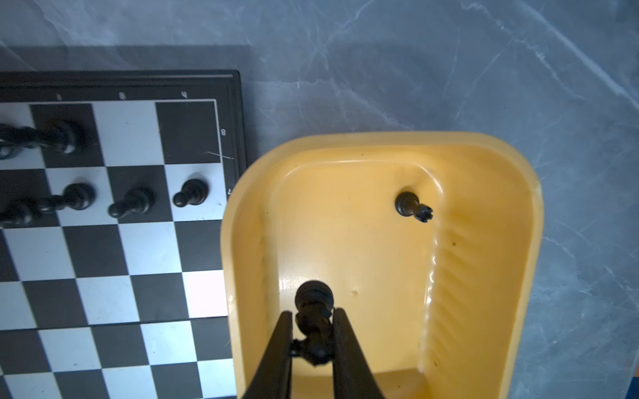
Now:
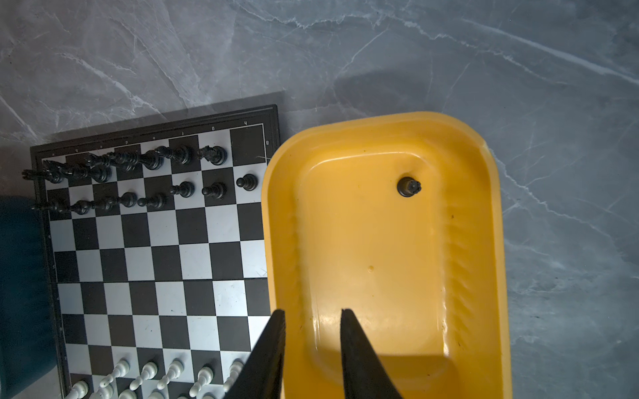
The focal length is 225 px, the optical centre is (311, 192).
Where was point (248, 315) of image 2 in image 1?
[197, 361]
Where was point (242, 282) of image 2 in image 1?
[187, 323]
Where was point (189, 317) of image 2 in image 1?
[105, 370]
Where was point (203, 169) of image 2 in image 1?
[108, 164]
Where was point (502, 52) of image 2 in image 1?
[535, 46]
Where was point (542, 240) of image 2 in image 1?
hidden
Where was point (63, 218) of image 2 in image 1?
out of view
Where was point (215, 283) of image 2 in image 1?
[144, 327]
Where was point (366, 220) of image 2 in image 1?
[355, 240]
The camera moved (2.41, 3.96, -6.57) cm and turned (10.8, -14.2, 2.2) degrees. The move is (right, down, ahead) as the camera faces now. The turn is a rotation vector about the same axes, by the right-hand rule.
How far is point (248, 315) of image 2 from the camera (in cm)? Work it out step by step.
Same point in image 1: (197, 361)
Lens distortion: small, but non-square pixels can throw off triangulation
Depth ≈ 23.0 cm
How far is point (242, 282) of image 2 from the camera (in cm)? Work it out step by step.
Same point in image 1: (187, 323)
Lens distortion: small, but non-square pixels can throw off triangulation
Depth ≈ 23.0 cm
